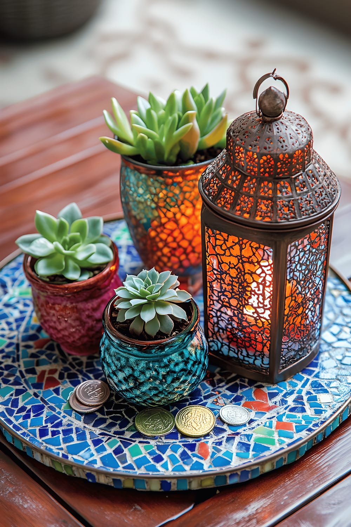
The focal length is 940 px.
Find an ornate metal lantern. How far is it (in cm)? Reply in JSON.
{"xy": [266, 241], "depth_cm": 55.8}
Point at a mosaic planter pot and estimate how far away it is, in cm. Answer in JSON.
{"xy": [164, 214], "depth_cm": 66.0}
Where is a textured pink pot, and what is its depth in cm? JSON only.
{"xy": [73, 306], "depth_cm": 62.7}
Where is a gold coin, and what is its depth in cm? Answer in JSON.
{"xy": [195, 421], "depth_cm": 59.1}
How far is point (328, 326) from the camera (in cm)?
66.4
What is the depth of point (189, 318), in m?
0.59
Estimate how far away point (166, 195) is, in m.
0.65
